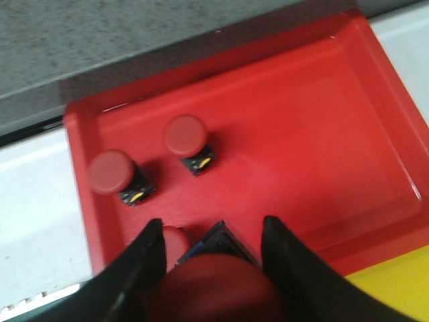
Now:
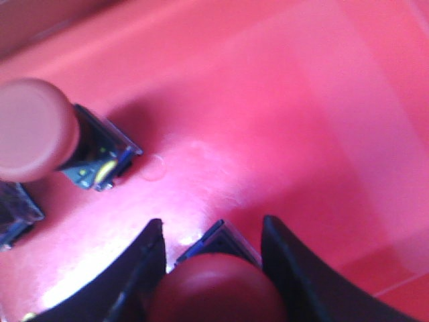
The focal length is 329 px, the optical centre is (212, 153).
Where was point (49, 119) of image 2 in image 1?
[198, 133]
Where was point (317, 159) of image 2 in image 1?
[308, 171]
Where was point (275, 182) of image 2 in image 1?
[285, 181]
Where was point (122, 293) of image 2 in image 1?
on the gripper
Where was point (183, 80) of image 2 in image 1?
[239, 123]
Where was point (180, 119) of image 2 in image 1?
[236, 144]
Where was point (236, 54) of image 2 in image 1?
[269, 113]
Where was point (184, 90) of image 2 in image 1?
[239, 128]
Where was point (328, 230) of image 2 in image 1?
[312, 208]
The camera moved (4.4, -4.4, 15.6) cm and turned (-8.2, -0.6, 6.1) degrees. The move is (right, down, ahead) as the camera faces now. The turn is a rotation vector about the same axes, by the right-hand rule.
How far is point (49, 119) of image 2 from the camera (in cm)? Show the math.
Match in image 1: (198, 133)
Lens distortion: small
Without the rotation = (198, 133) rotated by (8.2, 0.6, -6.1) degrees = (197, 87)
Disparity in x = 197 - 49 = 148 px
Pixels from centre = 197 - 212 = -15 px
Depth = (focal length * move right - pixels from centre * move ahead) / disparity = (329 * 4.4 - (-15) * 15.6) / 148 = (1447.6 - (-234)) / 148 = 1681.6 / 148 = 11.4 cm
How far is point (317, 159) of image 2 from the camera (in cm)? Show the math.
Match in image 1: (308, 171)
Lens distortion: small
Without the rotation = (308, 171) rotated by (8.2, 0.6, -6.1) degrees = (311, 113)
Disparity in y = 113 - 159 = -46 px
Pixels from centre = 113 - 153 = -40 px
Depth = (focal length * move down - pixels from centre * move ahead) / disparity = (329 * (-4.4) - (-40) * 15.6) / (-46) = (-1447.6 - (-624)) / (-46) = -823.6 / (-46) = 17.9 cm
